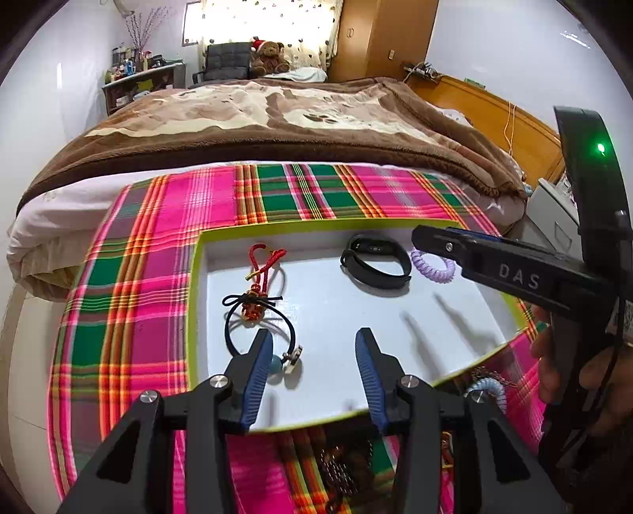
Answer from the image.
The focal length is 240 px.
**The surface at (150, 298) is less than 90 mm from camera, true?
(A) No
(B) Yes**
A

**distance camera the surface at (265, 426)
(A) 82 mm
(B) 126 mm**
B

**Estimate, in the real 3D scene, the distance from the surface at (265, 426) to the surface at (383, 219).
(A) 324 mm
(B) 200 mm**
B

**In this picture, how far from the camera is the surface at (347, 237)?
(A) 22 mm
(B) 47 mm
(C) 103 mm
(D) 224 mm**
D

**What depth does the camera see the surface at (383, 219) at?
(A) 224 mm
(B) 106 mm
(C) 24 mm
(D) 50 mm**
A

